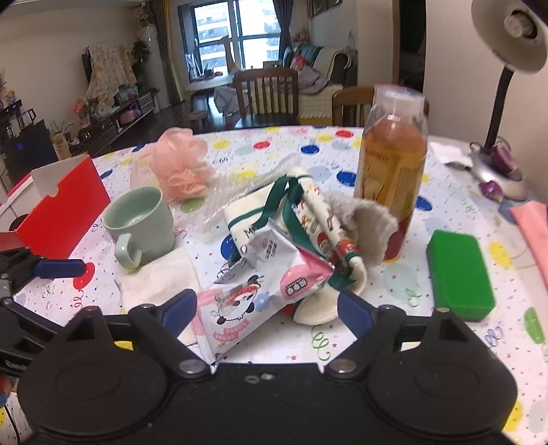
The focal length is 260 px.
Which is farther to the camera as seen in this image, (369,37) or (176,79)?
(176,79)

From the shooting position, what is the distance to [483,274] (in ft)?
0.668

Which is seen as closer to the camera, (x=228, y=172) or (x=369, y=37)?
(x=228, y=172)

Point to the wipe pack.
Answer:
[260, 291]

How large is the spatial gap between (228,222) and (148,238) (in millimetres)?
97

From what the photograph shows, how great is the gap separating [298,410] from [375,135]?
21.0 centimetres

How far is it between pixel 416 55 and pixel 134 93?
198.28 inches

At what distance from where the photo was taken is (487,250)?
10.10 inches

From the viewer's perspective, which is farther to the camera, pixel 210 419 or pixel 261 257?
pixel 261 257

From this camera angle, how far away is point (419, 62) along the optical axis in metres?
3.333

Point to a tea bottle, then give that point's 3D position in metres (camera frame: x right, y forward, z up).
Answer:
(394, 168), at (0.107, 0.194, 0.057)

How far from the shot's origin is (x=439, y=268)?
0.736 feet

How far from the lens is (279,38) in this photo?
3.715 m

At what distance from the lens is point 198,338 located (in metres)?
0.221

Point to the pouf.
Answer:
(182,164)

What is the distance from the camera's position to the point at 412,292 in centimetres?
23.7

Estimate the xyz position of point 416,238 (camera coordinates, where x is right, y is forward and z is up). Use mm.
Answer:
(191, 292, -5)

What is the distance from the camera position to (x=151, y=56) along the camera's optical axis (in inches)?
132.97

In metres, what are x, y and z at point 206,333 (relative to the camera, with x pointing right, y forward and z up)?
(-0.057, 0.215, -0.090)

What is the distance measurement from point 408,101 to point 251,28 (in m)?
5.085
